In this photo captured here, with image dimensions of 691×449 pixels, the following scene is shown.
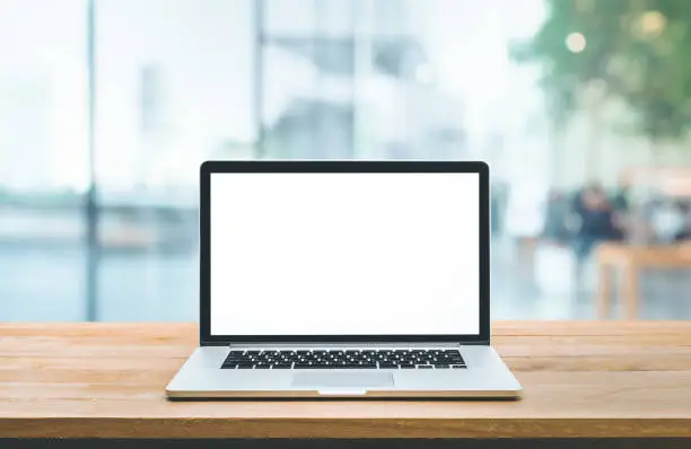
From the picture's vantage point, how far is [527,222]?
12.5ft

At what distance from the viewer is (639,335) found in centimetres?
134

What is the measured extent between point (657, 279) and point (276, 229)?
3.11 meters

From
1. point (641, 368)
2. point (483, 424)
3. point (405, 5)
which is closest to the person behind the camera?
point (483, 424)

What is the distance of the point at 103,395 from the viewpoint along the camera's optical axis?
985 mm

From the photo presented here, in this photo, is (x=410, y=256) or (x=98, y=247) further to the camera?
(x=98, y=247)

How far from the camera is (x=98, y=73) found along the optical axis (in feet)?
12.2

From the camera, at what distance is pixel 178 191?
377 cm

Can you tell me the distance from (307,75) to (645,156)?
5.25 ft

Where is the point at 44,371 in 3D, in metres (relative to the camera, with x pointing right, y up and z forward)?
(-0.40, -0.20, 1.10)

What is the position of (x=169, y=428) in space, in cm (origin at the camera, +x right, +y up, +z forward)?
(-19, -22, 90)

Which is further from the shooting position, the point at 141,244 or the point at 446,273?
the point at 141,244

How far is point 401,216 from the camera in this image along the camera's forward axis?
4.06ft

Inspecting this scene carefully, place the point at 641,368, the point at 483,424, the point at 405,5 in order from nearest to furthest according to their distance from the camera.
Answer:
the point at 483,424
the point at 641,368
the point at 405,5

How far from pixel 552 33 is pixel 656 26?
488 millimetres

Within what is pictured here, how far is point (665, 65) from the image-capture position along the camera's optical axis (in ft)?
12.4

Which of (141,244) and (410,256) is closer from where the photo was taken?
(410,256)

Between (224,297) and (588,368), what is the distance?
53cm

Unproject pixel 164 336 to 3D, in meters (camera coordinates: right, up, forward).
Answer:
(-0.29, -0.18, 1.33)

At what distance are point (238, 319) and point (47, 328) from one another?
396mm

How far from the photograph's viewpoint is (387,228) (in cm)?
124

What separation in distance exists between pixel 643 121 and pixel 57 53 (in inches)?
106

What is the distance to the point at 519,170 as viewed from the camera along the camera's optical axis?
12.4 feet
